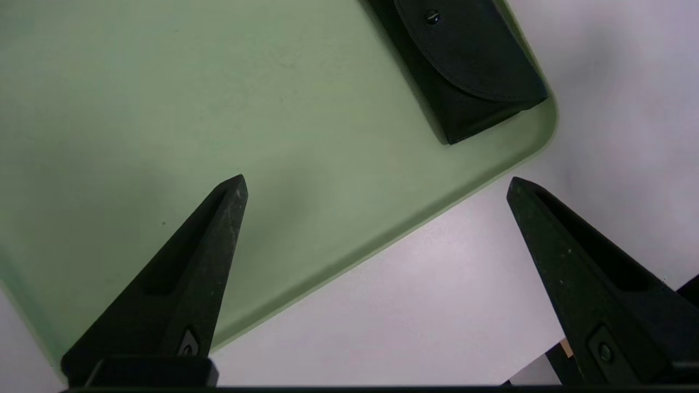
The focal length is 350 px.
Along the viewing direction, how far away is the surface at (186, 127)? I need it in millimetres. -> ~232mm.
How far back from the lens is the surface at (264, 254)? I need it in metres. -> ~0.238m.
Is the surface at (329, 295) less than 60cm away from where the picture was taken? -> Yes.
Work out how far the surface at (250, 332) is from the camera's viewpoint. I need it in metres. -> ~0.236m.
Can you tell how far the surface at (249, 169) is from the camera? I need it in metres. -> ~0.238m.
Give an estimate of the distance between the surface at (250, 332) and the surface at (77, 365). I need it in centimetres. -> ~18.6cm.
